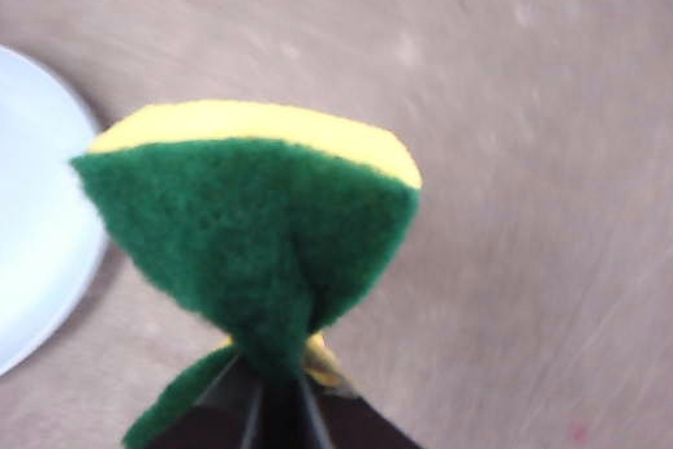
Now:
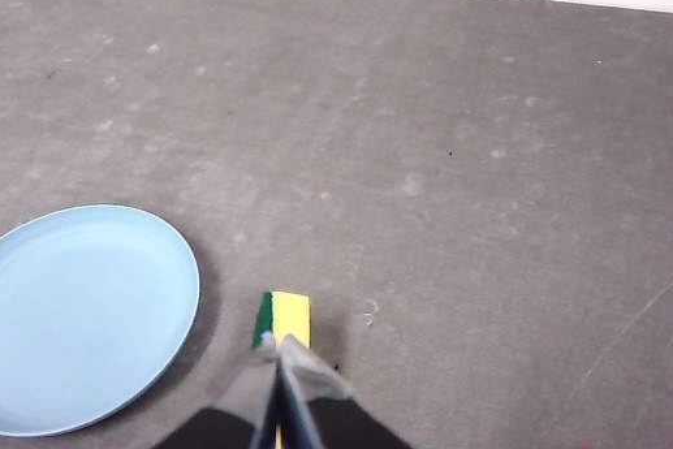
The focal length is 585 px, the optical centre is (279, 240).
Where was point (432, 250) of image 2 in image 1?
[428, 153]
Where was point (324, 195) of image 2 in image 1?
[290, 51]
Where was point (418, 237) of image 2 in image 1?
[411, 132]
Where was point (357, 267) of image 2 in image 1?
hidden
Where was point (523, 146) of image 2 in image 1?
[554, 7]
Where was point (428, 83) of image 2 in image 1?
out of view
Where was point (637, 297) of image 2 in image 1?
[658, 241]
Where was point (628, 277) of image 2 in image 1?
[652, 214]
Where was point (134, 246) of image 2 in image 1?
[7, 108]
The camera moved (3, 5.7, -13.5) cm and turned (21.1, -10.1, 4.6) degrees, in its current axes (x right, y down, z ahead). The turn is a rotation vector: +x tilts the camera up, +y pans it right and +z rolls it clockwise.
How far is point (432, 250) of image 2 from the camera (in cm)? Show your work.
Match in image 1: (428, 153)
Lens distortion: small
Without the rotation = (428, 153) rotated by (-21.1, 10.1, -4.6) degrees = (548, 356)
Shift in x = 548 − 432 = 116 px
Pixels from centre = 548 − 279 = 269 px
Depth = (focal length × move right − pixels from centre × move ahead) ÷ shift = (585 × 3 − 269 × (-13.5)) ÷ 116 = (1755 − (-3631.5)) ÷ 116 = 5386.5 ÷ 116 = 46.4 cm
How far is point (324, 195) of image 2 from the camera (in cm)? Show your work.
Match in image 1: (290, 51)
Lens distortion: small
Without the rotation = (290, 51) rotated by (-21.1, 10.1, -4.6) degrees = (386, 267)
Shift in y = 267 − 195 = 72 px
Pixels from centre = 267 − 240 = 27 px
Depth = (focal length × move down − pixels from centre × move ahead) ÷ shift = (585 × 5.7 − 27 × (-13.5)) ÷ 72 = (3334.5 − (-364.5)) ÷ 72 = 3699 ÷ 72 = 51.4 cm
